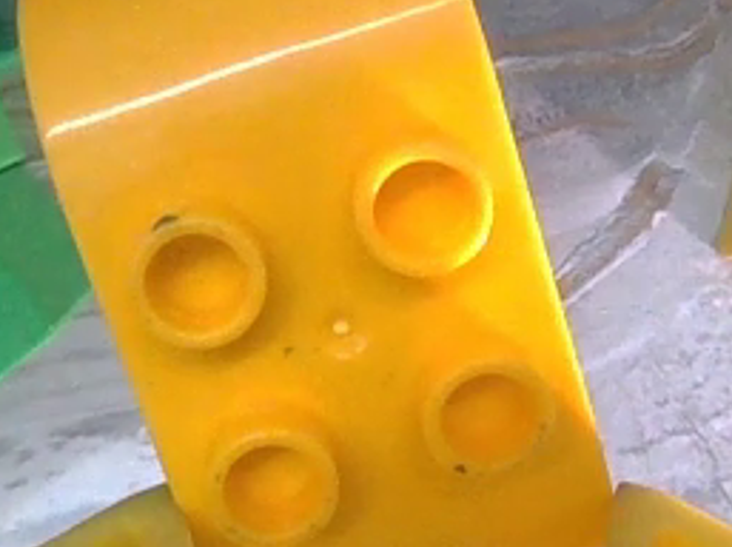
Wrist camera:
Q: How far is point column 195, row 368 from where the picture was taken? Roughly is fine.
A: about 79 millimetres
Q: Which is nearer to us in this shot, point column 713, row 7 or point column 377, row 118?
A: point column 377, row 118
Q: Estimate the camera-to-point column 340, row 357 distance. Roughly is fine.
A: about 79 millimetres
